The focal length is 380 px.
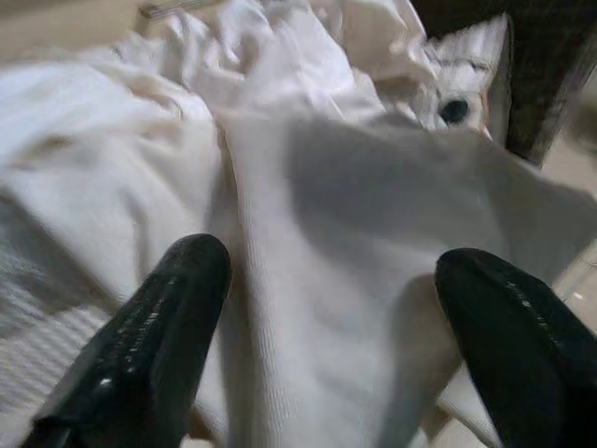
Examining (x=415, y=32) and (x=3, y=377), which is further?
(x=415, y=32)

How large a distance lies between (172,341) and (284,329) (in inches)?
1.17

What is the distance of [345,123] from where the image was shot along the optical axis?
0.145m

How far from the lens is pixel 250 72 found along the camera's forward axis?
18.7cm

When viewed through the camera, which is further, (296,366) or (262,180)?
(262,180)

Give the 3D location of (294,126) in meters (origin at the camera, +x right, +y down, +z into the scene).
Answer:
(-0.003, -0.038, 0.137)

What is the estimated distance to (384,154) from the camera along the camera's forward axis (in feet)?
0.448

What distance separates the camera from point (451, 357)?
95 mm

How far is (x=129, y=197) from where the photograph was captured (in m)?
0.101

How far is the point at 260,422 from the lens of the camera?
0.077m

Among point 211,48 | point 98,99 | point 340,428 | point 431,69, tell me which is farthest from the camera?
point 431,69

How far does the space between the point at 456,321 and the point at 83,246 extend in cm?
9.1

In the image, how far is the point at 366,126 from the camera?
15.3 centimetres

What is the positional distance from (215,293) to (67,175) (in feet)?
0.172

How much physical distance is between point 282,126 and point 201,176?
0.122 ft

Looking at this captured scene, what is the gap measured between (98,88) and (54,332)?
0.310 feet

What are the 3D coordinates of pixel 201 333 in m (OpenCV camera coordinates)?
(-0.021, 0.022, 0.080)

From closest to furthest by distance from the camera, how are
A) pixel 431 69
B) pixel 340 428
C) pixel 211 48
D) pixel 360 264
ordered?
1. pixel 340 428
2. pixel 360 264
3. pixel 211 48
4. pixel 431 69

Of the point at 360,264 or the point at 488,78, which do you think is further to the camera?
the point at 488,78

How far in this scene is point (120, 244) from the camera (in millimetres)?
94

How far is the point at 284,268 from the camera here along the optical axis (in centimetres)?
10.0

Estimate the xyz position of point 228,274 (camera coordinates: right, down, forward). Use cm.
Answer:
(-1.9, 1.2, 9.8)

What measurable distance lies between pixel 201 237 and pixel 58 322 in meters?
0.039
